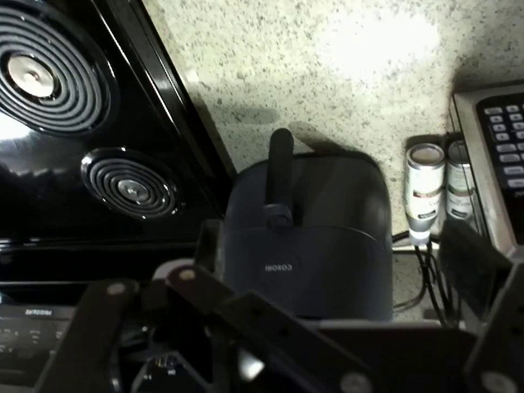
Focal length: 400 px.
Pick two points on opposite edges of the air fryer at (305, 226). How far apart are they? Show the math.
Physical size ~ 23.7 cm
Opposite edges: (228, 203), (392, 254)
Size in the image = sqrt((392 - 228)**2 + (254 - 203)**2) = 172 px
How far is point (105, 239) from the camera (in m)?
0.786
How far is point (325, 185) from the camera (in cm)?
53.8
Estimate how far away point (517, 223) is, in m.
0.337
